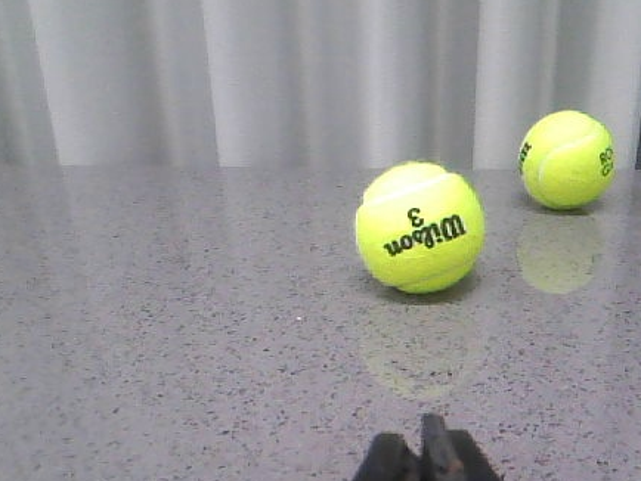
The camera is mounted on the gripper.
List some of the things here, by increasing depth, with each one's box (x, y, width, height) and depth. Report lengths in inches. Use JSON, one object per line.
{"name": "yellow tennis ball", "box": [356, 162, 128, 132], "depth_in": 14.1}
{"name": "yellow tennis ball", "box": [518, 111, 96, 99], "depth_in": 19.4}

